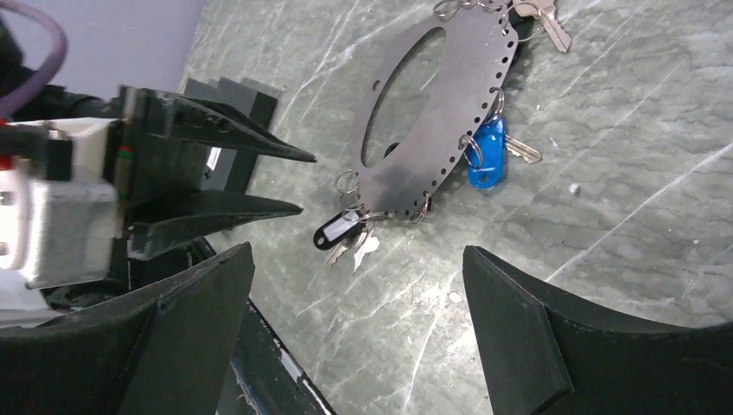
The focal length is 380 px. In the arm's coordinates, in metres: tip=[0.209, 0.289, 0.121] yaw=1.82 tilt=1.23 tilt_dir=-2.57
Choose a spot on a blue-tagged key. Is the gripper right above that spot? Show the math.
Blue-tagged key: pixel (487, 153)
Spot straight below the gripper: (484, 267)
Offset right in the image ≈ 0.012 m
Offset up in the image ≈ 0.067 m
Image right, in the arm's axes = (cos(yaw), sin(yaw)) = (cos(1.82), sin(1.82)) = (-0.247, 0.969)
Image up, in the arm's axes = (-sin(yaw), cos(yaw)) = (-0.969, -0.247)
Move = offset right × image right + offset up × image up = 0.012 × (-0.247, 0.969) + 0.067 × (-0.969, -0.247) = (-0.068, -0.005) m
Goal = tip + move = (0.209, 0.289) + (-0.068, -0.005) = (0.141, 0.284) m
Length of the move = √((-0.068)² + (-0.005)²) = 0.068 m
Lined up (within 0.02 m)? 0.068 ≥ 0.02, so no
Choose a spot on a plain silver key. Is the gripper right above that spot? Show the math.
Plain silver key: pixel (554, 22)
Spot straight below the gripper: (484, 267)
Offset right in the image ≈ 0.057 m
Offset up in the image ≈ 0.140 m
Image right, in the arm's axes = (cos(yaw), sin(yaw)) = (cos(1.82), sin(1.82)) = (-0.247, 0.969)
Image up, in the arm's axes = (-sin(yaw), cos(yaw)) = (-0.969, -0.247)
Move = offset right × image right + offset up × image up = 0.057 × (-0.247, 0.969) + 0.140 × (-0.969, -0.247) = (-0.150, 0.021) m
Goal = tip + move = (0.209, 0.289) + (-0.150, 0.021) = (0.059, 0.310) m
Length of the move = √((-0.150)² + 0.021²) = 0.151 m
Lined up (within 0.02 m)? 0.151 ≥ 0.02, so no
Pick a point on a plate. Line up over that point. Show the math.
Plate: pixel (449, 111)
Spot straight below the gripper: (484, 267)
Offset right in the image ≈ -0.010 m
Offset up in the image ≈ 0.102 m
Image right, in the arm's axes = (cos(yaw), sin(yaw)) = (cos(1.82), sin(1.82)) = (-0.247, 0.969)
Image up, in the arm's axes = (-sin(yaw), cos(yaw)) = (-0.969, -0.247)
Move = offset right × image right + offset up × image up = -0.010 × (-0.247, 0.969) + 0.102 × (-0.969, -0.247) = (-0.096, -0.035) m
Goal = tip + move = (0.209, 0.289) + (-0.096, -0.035) = (0.113, 0.254) m
Length of the move = √((-0.096)² + (-0.035)²) = 0.102 m
Lined up before the move (within 0.02 m)? 0.102 ≥ 0.02, so no
